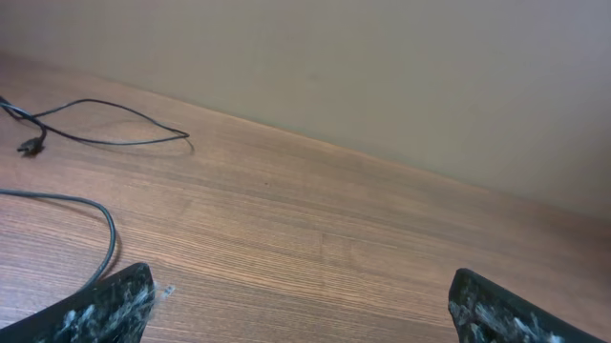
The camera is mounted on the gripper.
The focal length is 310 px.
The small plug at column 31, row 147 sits 414 mm from the gripper's fingertips.
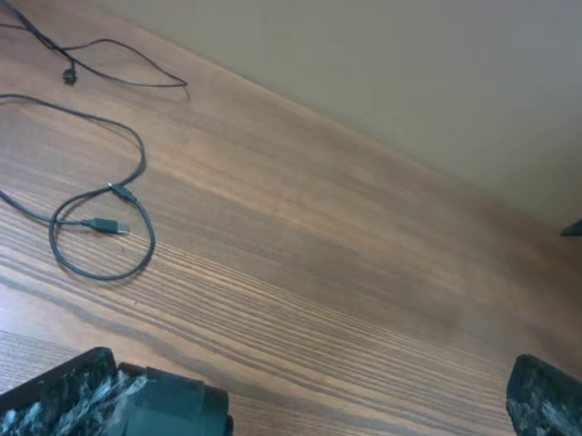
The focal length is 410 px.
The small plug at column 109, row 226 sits 432 mm from the gripper's fingertips.
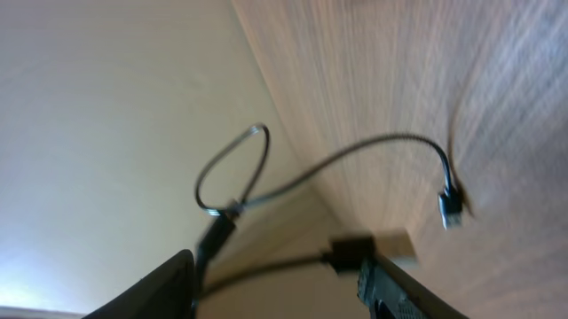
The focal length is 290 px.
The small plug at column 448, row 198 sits 169 mm from the gripper's fingertips.
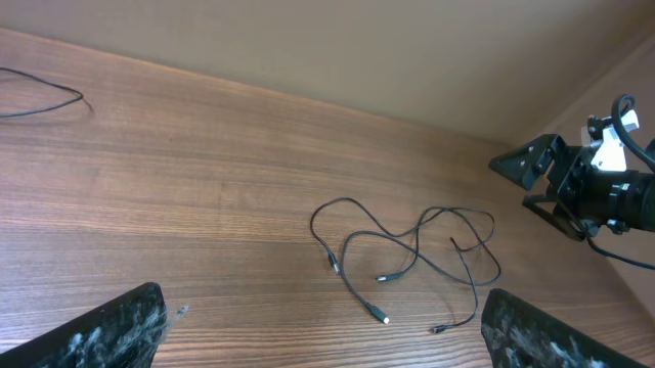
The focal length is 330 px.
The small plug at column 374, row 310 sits 412 mm from the gripper's fingertips.
